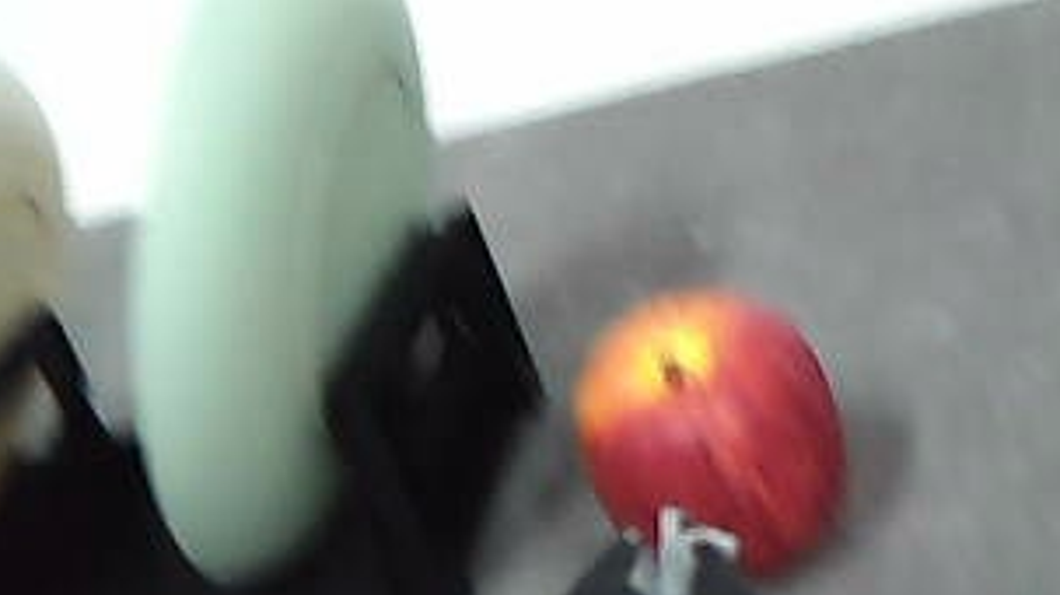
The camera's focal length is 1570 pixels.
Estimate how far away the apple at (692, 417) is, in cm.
42.6
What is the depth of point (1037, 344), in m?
0.491
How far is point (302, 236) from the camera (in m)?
0.406
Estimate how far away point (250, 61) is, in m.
0.387
